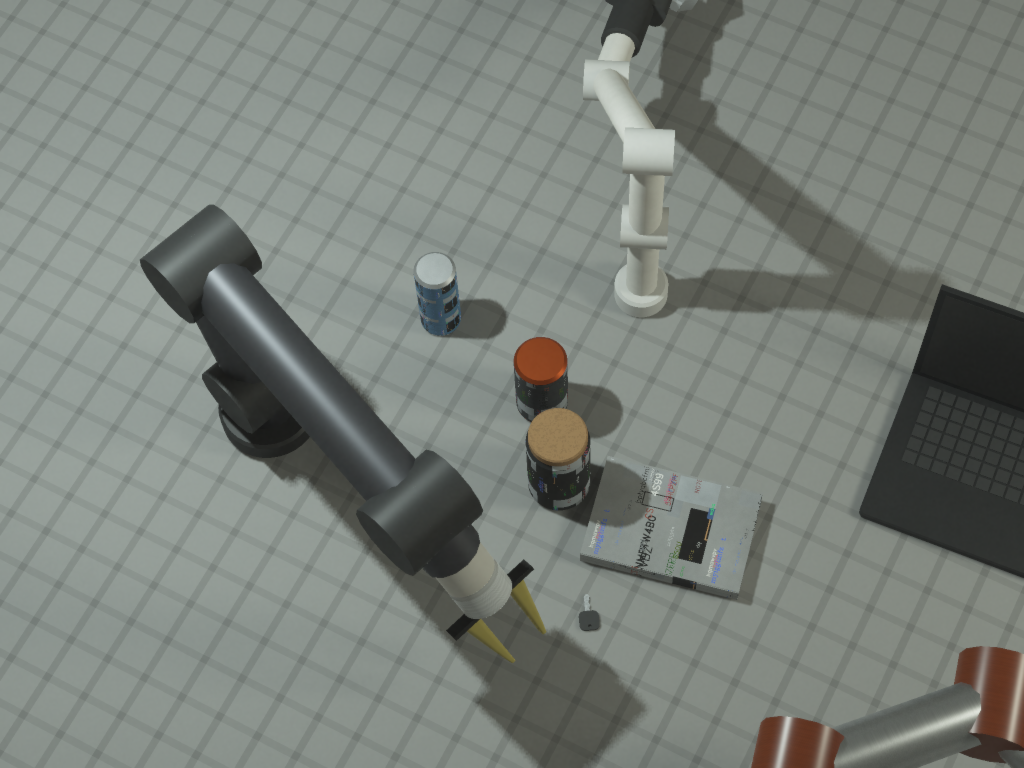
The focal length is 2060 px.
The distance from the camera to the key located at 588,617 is 2.50 meters.
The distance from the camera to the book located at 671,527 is 2.53 meters.
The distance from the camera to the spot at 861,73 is 2.84 meters.
